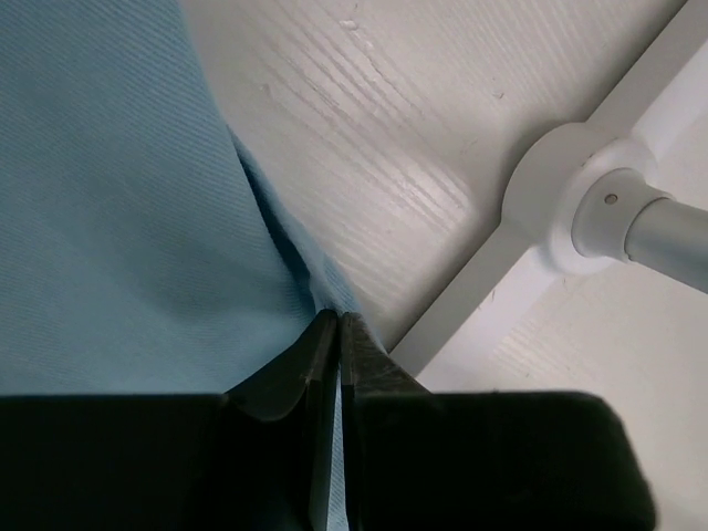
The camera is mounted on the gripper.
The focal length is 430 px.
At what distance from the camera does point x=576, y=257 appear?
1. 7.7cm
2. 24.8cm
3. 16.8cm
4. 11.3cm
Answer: 3.
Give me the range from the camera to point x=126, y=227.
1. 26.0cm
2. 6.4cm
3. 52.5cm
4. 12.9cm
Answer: 4.
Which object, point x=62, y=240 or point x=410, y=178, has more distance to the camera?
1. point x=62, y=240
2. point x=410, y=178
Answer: 2.
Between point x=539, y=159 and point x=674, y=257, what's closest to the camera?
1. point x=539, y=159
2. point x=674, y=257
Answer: 2.
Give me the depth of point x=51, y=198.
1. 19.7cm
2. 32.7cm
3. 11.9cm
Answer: 3.
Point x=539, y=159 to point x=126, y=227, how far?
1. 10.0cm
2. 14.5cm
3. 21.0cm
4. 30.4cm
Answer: 2.
